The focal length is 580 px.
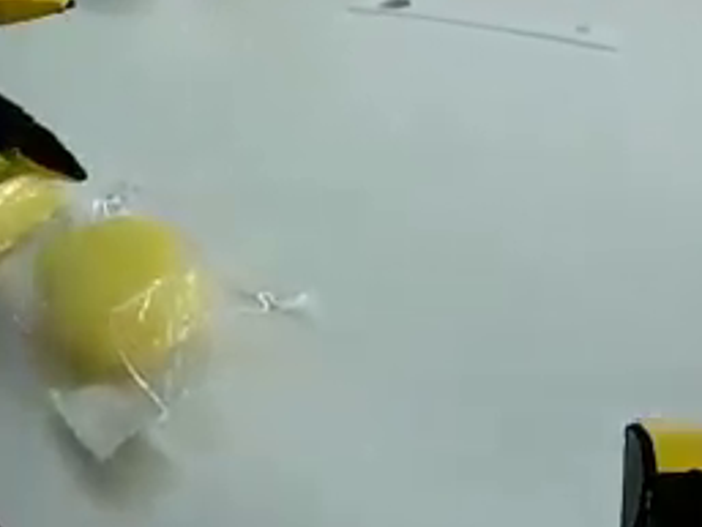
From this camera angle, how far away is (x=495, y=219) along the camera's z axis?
0.317 meters

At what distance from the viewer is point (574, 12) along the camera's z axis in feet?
1.832

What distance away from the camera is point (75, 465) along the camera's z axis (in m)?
0.213

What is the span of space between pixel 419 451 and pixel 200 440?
0.088m

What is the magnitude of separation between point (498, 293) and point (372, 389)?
0.081 metres

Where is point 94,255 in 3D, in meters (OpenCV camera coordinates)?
(-0.119, -0.002, 0.250)

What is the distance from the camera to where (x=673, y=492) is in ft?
0.262

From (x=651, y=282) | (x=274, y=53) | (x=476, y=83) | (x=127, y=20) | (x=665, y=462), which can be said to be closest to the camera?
(x=665, y=462)

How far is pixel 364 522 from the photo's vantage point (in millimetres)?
198

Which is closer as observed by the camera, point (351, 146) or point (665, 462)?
point (665, 462)

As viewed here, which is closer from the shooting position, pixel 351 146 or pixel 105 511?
pixel 105 511

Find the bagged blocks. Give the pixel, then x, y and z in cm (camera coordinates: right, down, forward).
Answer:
(124,296), at (-9.5, 1.6, 22.9)

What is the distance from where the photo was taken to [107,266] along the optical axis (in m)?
0.244

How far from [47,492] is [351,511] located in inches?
4.86

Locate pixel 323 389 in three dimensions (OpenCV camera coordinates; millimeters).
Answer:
(-11, 54, 243)

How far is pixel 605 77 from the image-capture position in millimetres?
441

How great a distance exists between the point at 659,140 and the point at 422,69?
0.206 meters

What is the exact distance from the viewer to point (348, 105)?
423mm
